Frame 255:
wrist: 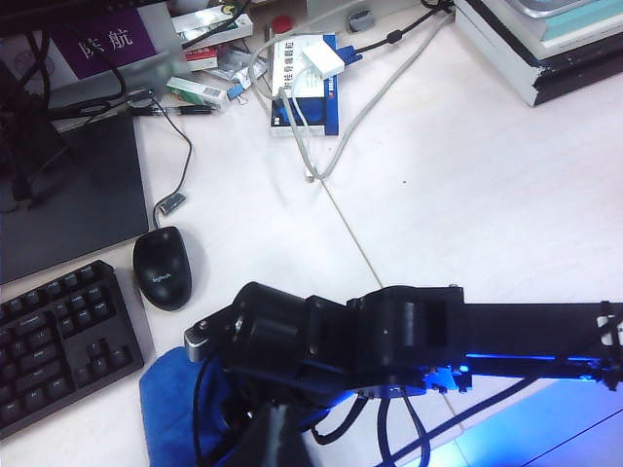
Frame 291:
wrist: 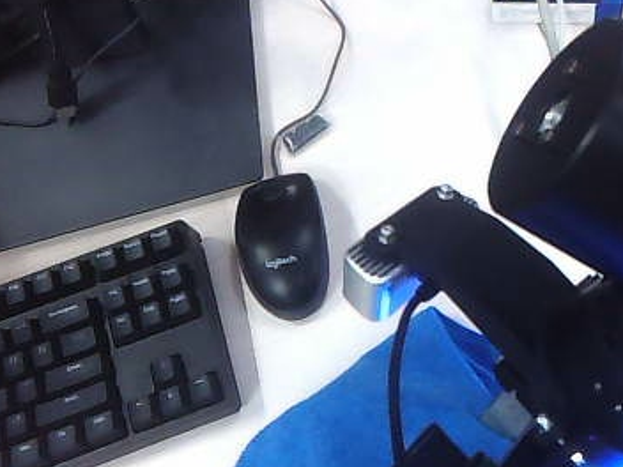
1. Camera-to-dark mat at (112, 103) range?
641 millimetres.
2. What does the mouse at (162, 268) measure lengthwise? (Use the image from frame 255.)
106 millimetres.
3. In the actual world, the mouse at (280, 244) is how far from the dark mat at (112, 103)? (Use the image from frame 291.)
217 millimetres.
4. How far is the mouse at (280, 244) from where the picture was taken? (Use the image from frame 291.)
529 millimetres.
